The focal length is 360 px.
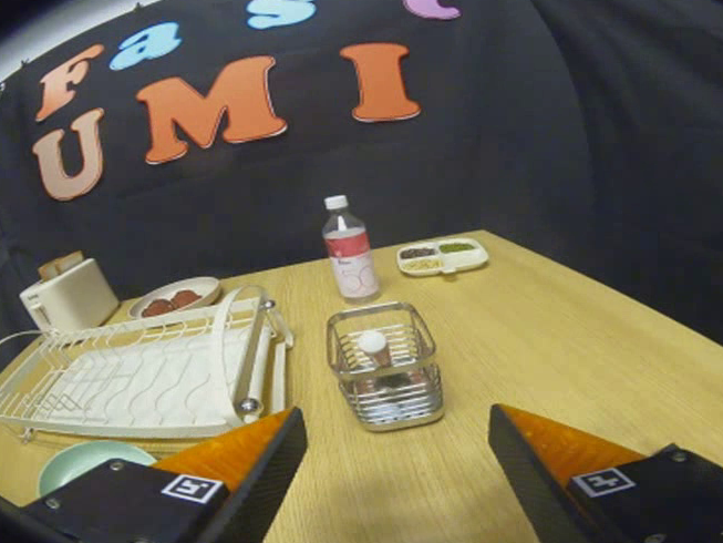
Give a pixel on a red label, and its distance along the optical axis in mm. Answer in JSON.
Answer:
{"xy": [350, 252], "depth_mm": 486}

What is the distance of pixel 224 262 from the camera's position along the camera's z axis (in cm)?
81.3

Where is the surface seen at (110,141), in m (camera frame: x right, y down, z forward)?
(-0.644, -0.389, 0.704)

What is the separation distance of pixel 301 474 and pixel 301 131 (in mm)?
733

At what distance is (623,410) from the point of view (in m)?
0.208

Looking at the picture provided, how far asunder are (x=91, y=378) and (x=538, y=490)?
0.566m

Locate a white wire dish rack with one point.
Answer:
(142,376)

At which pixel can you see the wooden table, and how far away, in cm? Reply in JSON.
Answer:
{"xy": [551, 365], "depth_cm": 29.1}

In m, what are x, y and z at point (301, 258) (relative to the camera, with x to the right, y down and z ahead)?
(-0.136, -0.034, 0.818)

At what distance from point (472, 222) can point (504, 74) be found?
0.435m

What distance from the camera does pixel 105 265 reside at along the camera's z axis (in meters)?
0.799

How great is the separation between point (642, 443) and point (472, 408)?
0.147m

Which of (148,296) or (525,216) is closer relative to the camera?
(148,296)

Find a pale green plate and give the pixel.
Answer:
(81, 464)

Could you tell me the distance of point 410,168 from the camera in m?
0.769

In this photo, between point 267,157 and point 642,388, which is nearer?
point 642,388

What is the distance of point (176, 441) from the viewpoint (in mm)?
261

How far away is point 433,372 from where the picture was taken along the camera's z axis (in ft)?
0.871

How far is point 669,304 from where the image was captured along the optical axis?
651mm

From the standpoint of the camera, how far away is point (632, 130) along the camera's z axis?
24.28 inches

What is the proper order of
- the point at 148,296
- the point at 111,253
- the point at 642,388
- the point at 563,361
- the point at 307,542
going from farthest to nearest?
1. the point at 111,253
2. the point at 148,296
3. the point at 563,361
4. the point at 642,388
5. the point at 307,542

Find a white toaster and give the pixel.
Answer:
[68,296]

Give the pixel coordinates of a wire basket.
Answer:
(385, 365)
